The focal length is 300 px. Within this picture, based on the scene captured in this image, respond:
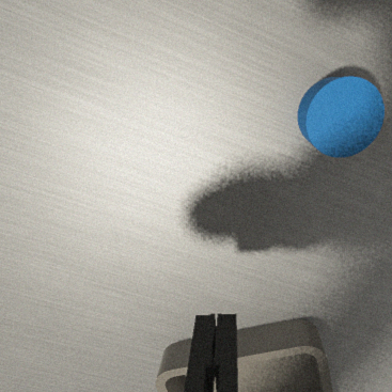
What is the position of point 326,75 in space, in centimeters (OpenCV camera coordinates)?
(6.0, -5.5, 13.0)

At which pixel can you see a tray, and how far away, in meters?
[267,379], 0.202 meters

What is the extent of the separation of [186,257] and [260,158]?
0.239 ft

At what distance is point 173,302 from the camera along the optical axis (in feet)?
0.621

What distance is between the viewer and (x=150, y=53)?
13.9 cm

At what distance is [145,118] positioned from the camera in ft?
0.491

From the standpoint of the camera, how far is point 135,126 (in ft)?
0.498

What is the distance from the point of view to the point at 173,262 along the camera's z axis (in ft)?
0.584

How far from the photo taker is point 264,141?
145mm

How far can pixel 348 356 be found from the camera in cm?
18.9

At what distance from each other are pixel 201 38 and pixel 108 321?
17.5 cm

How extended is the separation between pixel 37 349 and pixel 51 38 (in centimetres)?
19.5

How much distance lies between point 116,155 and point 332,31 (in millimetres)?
116

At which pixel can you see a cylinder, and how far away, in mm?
(341, 116), 117 mm

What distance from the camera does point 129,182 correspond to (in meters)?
0.163

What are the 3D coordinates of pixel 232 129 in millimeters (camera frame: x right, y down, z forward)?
(18, -32, 145)
